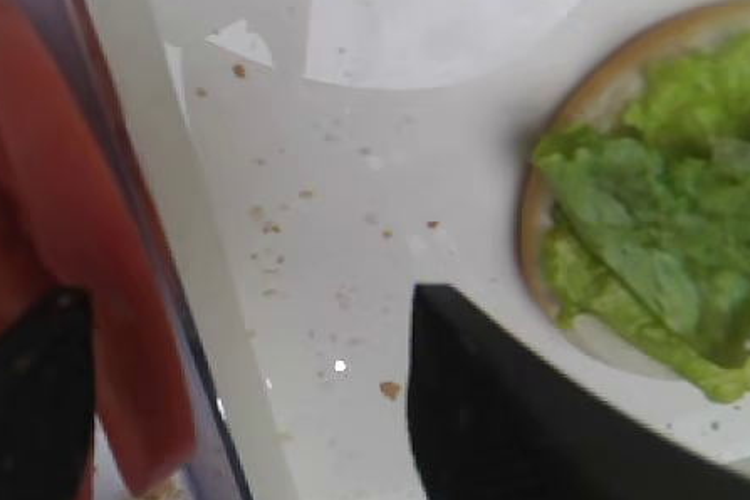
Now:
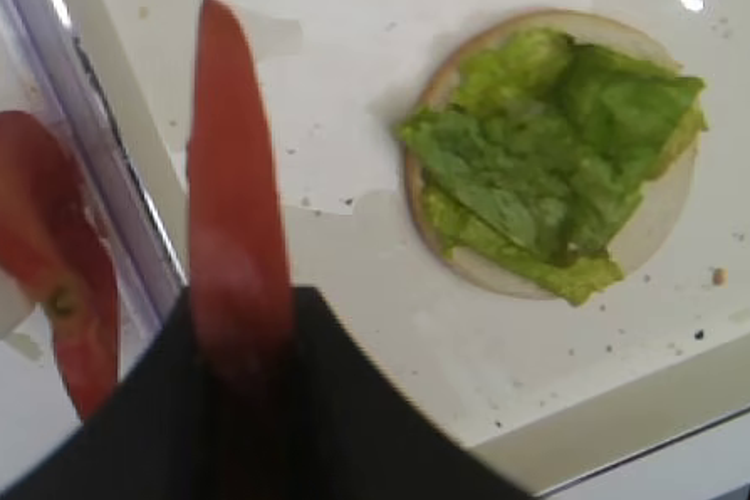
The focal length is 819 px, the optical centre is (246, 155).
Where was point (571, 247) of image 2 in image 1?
[747, 346]
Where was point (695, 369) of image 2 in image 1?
out of view
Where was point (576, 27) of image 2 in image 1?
out of view
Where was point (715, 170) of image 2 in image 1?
out of view
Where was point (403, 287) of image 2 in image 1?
hidden
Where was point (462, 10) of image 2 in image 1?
out of view
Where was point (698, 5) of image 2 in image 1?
out of view
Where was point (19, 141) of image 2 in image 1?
out of view
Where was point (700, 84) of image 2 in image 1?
out of view
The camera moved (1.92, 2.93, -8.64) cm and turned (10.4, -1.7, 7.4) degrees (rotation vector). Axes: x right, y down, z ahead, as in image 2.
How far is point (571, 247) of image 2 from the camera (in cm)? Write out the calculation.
In image 1: (747, 346)
Lens distortion: small
Corrected for the turn = (747, 346) rotated by (-10.4, 1.7, -7.4) degrees = (842, 442)
Shift in x = 842 - 571 = 271 px
Pixels from centre = 842 - 246 = 596 px
Depth = (focal length * move right - pixels from centre * move ahead) / shift = (819 * 1.92 - 596 * (-8.64)) / 271 = (1572.48 - (-5149.44)) / 271 = 6721.92 / 271 = 24.8 cm
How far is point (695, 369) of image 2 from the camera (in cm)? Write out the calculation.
In image 1: out of view, so can't triangulate
Depth ≈ 30.2 cm
